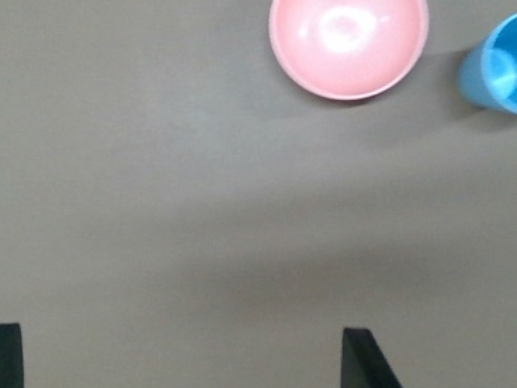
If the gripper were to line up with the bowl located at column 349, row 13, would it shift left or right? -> right
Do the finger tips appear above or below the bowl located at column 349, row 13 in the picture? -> below
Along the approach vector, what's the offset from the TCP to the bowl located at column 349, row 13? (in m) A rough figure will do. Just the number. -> 0.37
